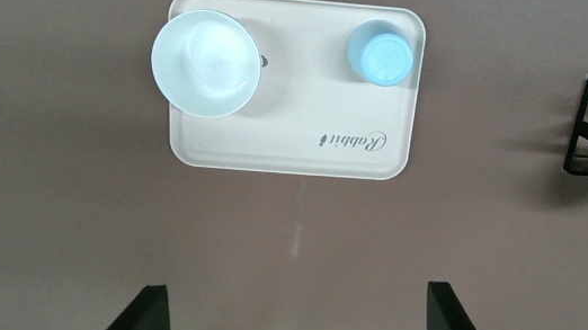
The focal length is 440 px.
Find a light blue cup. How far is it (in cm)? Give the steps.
Position in the image: (381, 56)
Edge pixels: (359, 75), (401, 32)
Size in pixels = √((401 − 359)² + (75 − 32)²) = 60 px
Physical size ≈ 6.0 cm
Depth = focal length × physical size ÷ size in pixels = 440 × 6.0 ÷ 60 = 44.0 cm
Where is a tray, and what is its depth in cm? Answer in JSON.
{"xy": [318, 121], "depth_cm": 55.9}
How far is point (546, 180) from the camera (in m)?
0.593
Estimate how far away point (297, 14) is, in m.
0.521
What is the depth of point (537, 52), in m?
0.544
